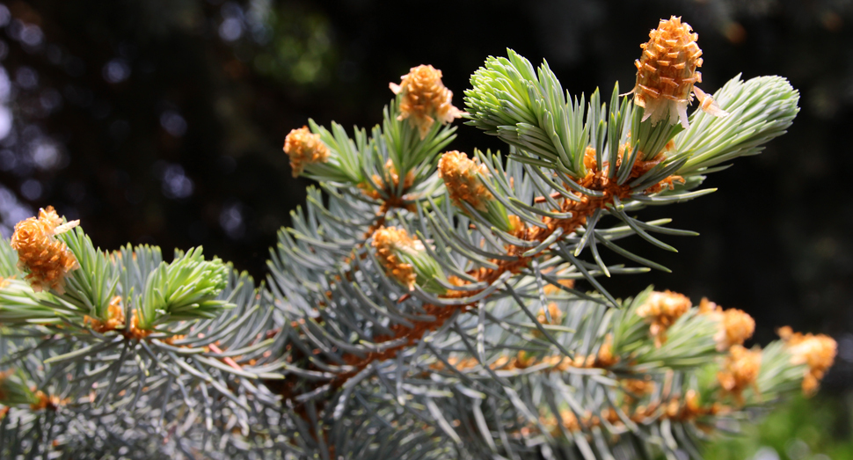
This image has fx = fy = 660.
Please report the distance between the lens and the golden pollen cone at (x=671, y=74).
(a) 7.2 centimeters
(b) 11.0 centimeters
b
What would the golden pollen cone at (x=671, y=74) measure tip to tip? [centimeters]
1.7 centimeters
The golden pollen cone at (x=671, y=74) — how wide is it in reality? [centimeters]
1.1 centimeters
